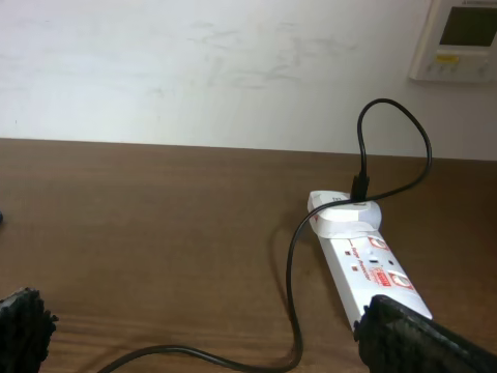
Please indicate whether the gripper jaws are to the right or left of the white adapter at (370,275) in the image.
left
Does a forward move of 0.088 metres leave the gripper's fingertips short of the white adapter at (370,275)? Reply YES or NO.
YES
